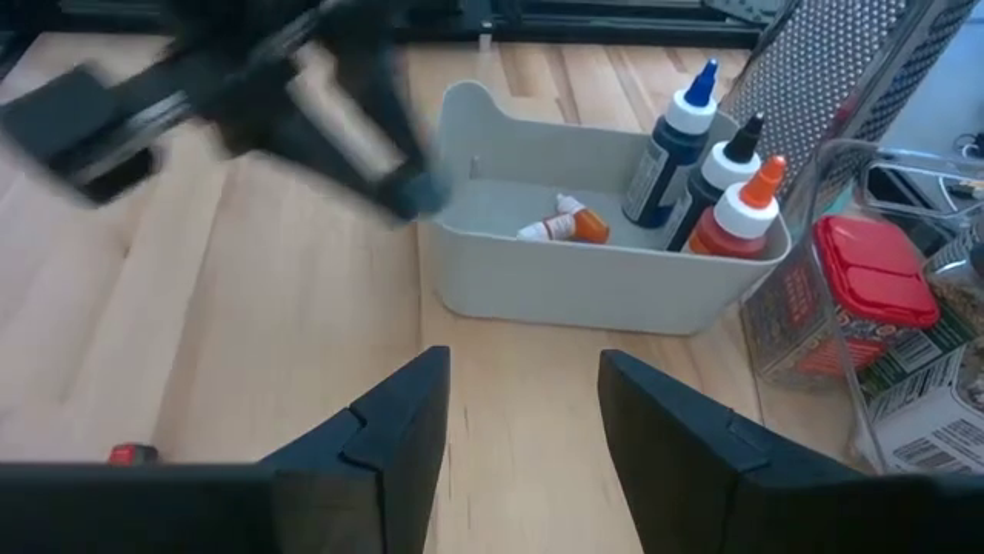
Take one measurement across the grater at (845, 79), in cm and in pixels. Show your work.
True size: about 10.3 cm
Edges: (770, 26), (895, 115)
Size in the image = sqrt((895 - 770)^2 + (115 - 26)^2) = 153 px
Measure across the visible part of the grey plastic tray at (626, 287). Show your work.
True size: about 20.5 cm
Edges: (454, 194), (749, 286)
Size in the image = sqrt((749 - 454)^2 + (286 - 194)^2) = 309 px
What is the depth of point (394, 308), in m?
0.31
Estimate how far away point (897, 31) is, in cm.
27.7
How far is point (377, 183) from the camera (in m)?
0.19
